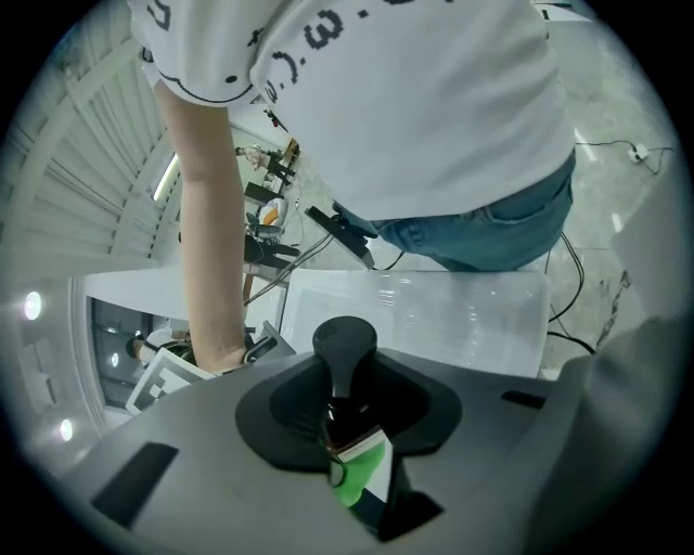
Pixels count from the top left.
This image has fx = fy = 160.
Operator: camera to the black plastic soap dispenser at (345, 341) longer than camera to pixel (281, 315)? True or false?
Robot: false
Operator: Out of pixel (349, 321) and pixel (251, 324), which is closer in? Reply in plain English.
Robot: Looking at pixel (349, 321) and pixel (251, 324), the camera sits closer to pixel (349, 321).
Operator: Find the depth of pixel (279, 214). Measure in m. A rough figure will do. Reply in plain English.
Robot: Pixel (279, 214) has a depth from the camera of 3.22 m.
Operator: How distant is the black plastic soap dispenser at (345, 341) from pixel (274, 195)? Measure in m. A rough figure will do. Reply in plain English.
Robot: The distance of pixel (274, 195) from the black plastic soap dispenser at (345, 341) is about 4.33 m.
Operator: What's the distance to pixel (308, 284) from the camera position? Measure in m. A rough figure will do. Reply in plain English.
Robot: In this image, the depth of pixel (308, 284) is roughly 0.55 m.
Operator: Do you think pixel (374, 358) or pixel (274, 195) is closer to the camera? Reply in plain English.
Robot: Measured from the camera, the closer of pixel (374, 358) and pixel (274, 195) is pixel (374, 358).
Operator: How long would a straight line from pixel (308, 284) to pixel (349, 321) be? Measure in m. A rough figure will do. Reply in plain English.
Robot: Taking depth into account, pixel (308, 284) and pixel (349, 321) are 0.46 m apart.
